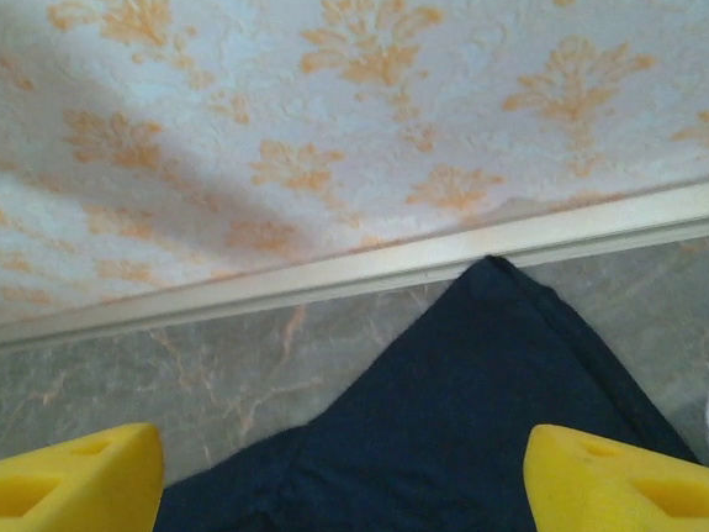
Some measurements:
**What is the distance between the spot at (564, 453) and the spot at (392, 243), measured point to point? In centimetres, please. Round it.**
Somewhere around 27 centimetres.

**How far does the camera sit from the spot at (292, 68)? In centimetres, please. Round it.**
Looks like 20 centimetres.

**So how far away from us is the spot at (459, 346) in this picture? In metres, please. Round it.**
It's roughly 0.29 metres from the lens.

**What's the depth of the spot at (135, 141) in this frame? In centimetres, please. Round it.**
Estimated at 24 centimetres.

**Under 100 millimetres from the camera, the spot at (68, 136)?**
No.

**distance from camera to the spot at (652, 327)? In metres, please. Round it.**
I'd estimate 0.25 metres.

